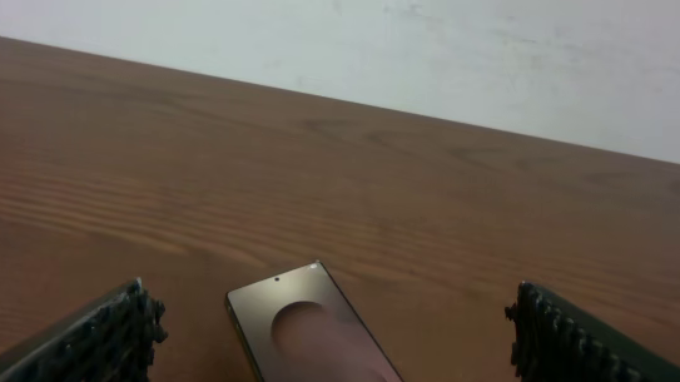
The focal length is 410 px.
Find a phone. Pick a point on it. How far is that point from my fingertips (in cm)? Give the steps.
Where the fingertips would meet: pixel (340, 305), depth ≈ 9.5 cm
Phone: pixel (309, 343), depth ≈ 26.0 cm
Ahead = object depth - fingertip depth = 26.0 - 9.5 = 16.5 cm
Right of the fingertips ≈ -2.2 cm
Down from the fingertips ≈ 8.3 cm
Total distance = sqrt(ahead^2 + right^2 + down^2) = sqrt(16.5^2 + (-2.2)^2 + 8.3^2) = 18.6 cm
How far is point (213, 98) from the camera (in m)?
0.549
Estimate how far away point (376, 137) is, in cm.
54.3
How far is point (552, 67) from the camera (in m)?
0.596
